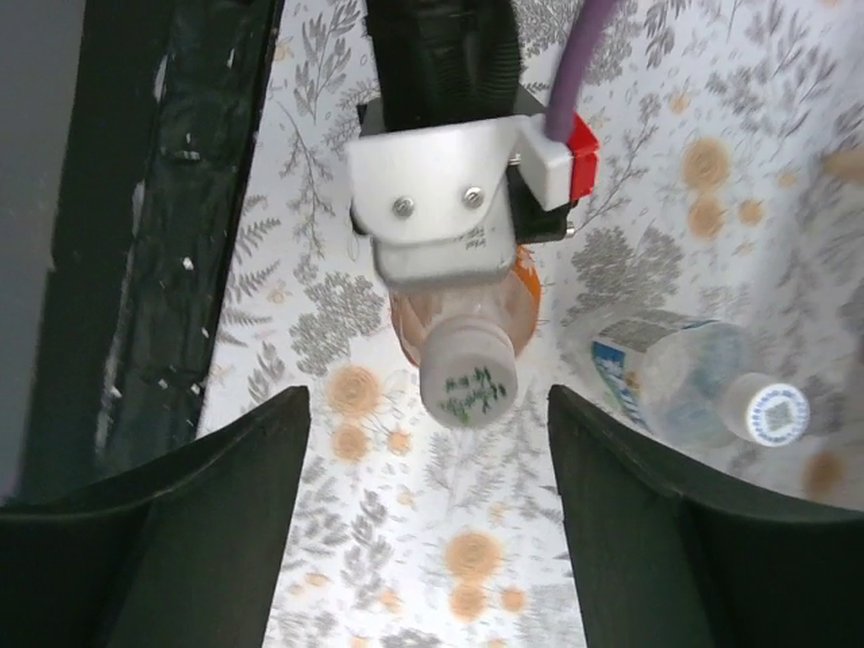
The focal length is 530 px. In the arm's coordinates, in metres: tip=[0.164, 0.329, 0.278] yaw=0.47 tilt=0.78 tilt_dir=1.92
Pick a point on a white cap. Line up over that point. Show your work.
White cap: pixel (469, 384)
Spot straight below the gripper: (424, 390)
Gap right in the picture ≈ 0.013 m
Gap up in the picture ≈ 0.003 m
Picture right, in the arm's axes = (cos(yaw), sin(yaw)) = (cos(0.47), sin(0.47)) = (0.892, 0.453)
Picture up, in the arm's axes = (-sin(yaw), cos(yaw)) = (-0.453, 0.892)
Move = gap right · picture right + gap up · picture up = 0.013 · (0.892, 0.453) + 0.003 · (-0.453, 0.892) = (0.010, 0.009) m
Target = tip + move = (0.164, 0.329) + (0.010, 0.009) = (0.174, 0.338) m
Length of the move = √(0.010² + 0.009²) = 0.013 m
Lined up before moving (within 0.02 m)? 0.013 < 0.02, so yes
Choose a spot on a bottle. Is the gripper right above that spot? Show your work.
Bottle: pixel (463, 334)
Spot straight below the gripper: (424, 390)
Gap right in the picture ≈ 0.013 m
Gap up in the picture ≈ 0.016 m
Picture right, in the arm's axes = (cos(yaw), sin(yaw)) = (cos(0.47), sin(0.47)) = (0.892, 0.453)
Picture up, in the arm's axes = (-sin(yaw), cos(yaw)) = (-0.453, 0.892)
Move = gap right · picture right + gap up · picture up = 0.013 · (0.892, 0.453) + 0.016 · (-0.453, 0.892) = (0.004, 0.020) m
Target = tip + move = (0.164, 0.329) + (0.004, 0.020) = (0.168, 0.349) m
Length of the move = √(0.004² + 0.020²) = 0.02040 m
Lined up (within 0.02 m)? 0.02040 ≥ 0.02, so no
